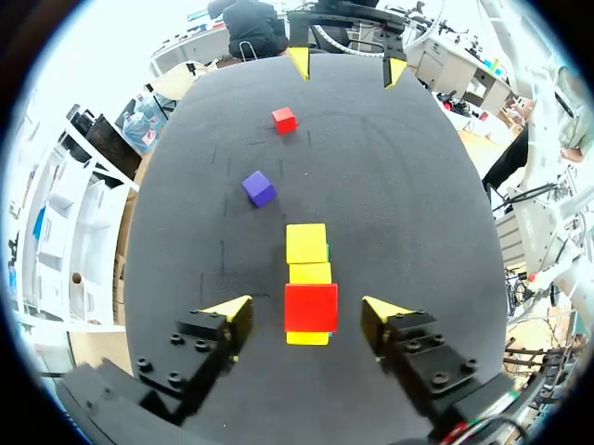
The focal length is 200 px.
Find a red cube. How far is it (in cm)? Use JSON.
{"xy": [283, 118], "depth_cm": 27.4}
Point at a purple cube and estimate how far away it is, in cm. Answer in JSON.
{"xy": [261, 190], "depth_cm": 23.2}
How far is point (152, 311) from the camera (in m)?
0.210
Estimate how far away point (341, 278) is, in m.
0.224
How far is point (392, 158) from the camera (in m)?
0.280
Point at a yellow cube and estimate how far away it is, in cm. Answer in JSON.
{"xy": [306, 238], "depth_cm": 14.9}
